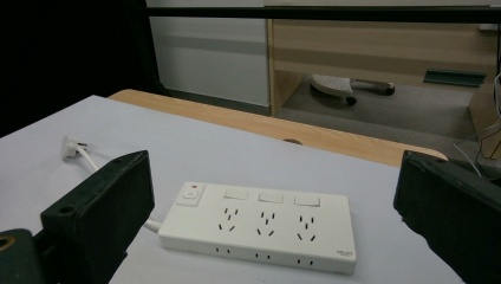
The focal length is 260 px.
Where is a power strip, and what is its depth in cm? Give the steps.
Location: (264, 225)
Edges: (169, 212), (352, 235)
Size in pixels = √((352 − 169)² + (235 − 212)²) = 184 px
True size ≈ 20.8 cm
Distance = focal length × true size ÷ size in pixels = 260 × 20.8 ÷ 184 = 29.4 cm
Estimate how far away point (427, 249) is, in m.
0.274
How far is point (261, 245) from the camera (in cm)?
26.6
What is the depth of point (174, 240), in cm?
28.5
